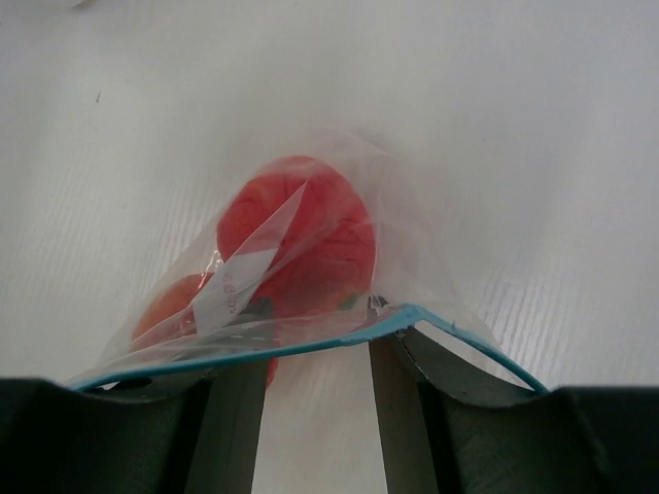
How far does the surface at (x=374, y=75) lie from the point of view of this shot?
approx. 0.210 m
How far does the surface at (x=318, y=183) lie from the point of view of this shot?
approx. 0.175 m
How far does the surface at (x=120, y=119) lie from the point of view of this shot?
approx. 0.233 m
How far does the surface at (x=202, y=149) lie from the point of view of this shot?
approx. 0.224 m
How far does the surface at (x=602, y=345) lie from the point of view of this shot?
approx. 0.190 m
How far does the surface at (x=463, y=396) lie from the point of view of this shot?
approx. 0.065 m
